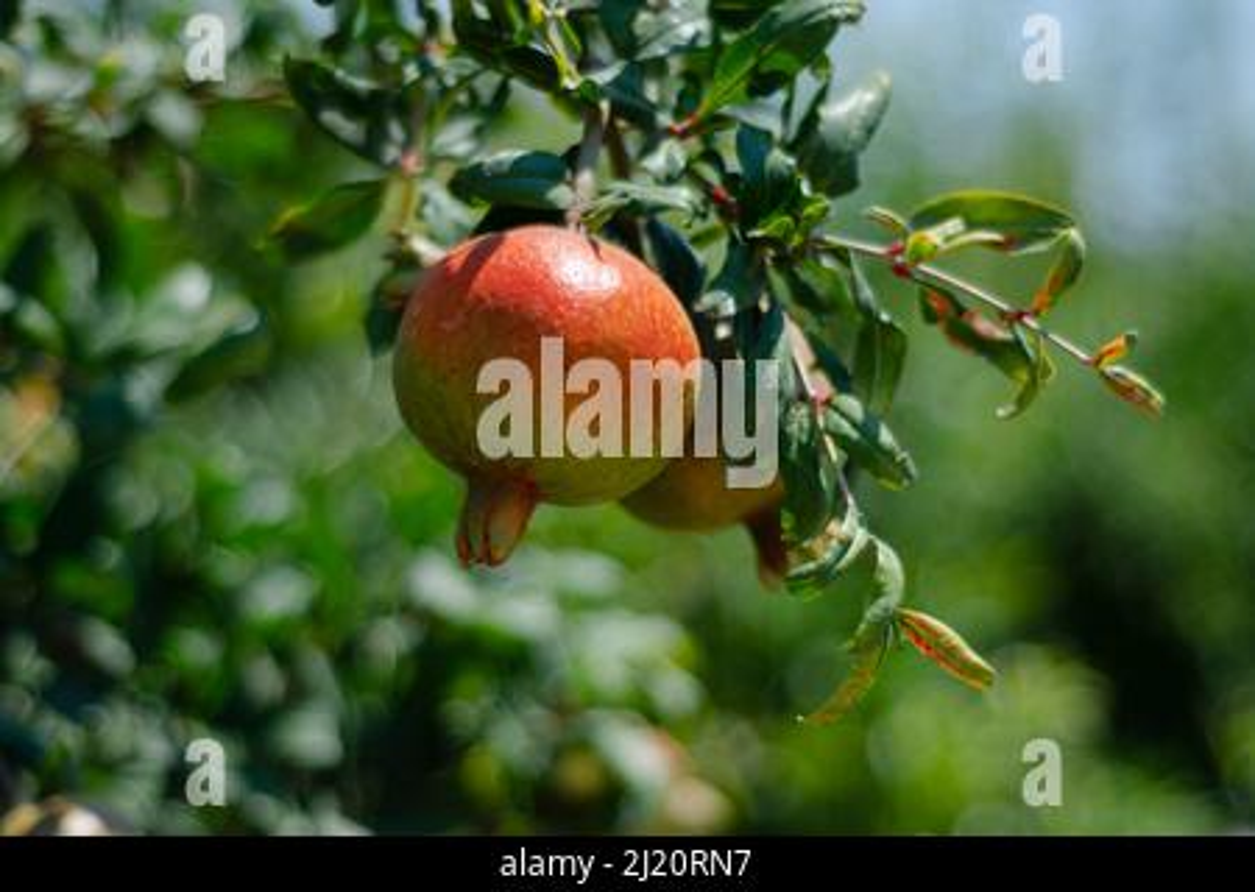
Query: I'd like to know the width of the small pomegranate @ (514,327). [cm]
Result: Around 7.0 cm across.
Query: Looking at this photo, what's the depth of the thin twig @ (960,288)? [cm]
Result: 79.6 cm or so.
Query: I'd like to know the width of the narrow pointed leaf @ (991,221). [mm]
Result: It measures about 13 mm.
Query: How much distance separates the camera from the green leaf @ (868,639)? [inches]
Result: The green leaf @ (868,639) sits about 29.2 in away.
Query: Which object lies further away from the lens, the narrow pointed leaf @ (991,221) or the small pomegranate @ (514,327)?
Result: The narrow pointed leaf, it's more distant.
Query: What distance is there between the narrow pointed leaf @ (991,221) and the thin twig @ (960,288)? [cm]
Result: Estimated: 4.2 cm.
